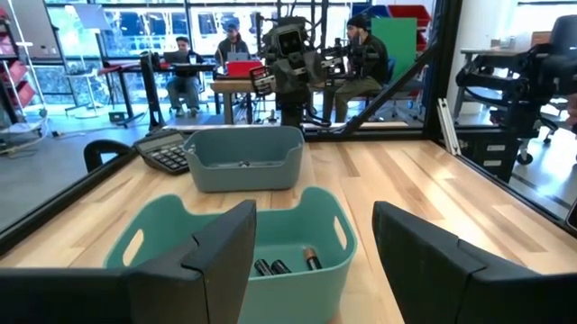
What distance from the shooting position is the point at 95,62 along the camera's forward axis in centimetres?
366.5

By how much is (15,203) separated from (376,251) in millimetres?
3014

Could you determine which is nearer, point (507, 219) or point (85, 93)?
point (507, 219)

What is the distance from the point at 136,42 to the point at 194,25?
764 mm

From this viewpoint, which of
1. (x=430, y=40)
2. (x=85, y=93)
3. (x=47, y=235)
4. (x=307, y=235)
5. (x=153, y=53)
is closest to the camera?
(x=307, y=235)

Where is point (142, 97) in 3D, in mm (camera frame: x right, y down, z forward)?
(-2030, -932, 3981)

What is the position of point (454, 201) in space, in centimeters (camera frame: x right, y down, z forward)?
(24.5, 5.3, 43.4)

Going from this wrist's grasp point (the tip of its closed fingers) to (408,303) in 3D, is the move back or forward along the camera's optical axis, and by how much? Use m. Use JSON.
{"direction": "back", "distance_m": 0.029}

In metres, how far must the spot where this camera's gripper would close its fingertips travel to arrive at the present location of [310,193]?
0.226

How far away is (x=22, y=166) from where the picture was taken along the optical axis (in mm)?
2941

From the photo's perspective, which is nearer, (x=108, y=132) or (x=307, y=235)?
(x=307, y=235)

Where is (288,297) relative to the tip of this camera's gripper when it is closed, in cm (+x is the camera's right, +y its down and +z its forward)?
(-1.2, 8.3, 11.6)

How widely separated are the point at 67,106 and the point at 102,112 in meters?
0.422

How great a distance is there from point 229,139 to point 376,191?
0.990 feet

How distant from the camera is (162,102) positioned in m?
3.669

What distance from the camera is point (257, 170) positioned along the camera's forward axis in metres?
0.481

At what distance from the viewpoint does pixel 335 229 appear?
0.991 ft

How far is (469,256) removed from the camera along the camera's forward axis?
0.064 metres

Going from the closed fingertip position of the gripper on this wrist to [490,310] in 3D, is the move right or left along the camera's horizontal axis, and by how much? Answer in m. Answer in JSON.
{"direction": "right", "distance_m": 0.026}

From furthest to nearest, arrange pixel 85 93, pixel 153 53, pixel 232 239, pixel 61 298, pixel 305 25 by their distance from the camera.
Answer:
pixel 85 93 > pixel 153 53 > pixel 305 25 > pixel 232 239 > pixel 61 298

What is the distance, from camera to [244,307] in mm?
221

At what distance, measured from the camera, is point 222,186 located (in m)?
0.488

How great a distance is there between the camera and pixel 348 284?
0.293 meters

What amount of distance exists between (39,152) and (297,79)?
3.950 meters

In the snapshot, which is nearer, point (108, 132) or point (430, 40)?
point (430, 40)

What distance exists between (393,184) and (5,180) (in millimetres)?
3538

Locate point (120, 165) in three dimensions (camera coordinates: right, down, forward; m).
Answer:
(-0.357, -0.001, 0.607)
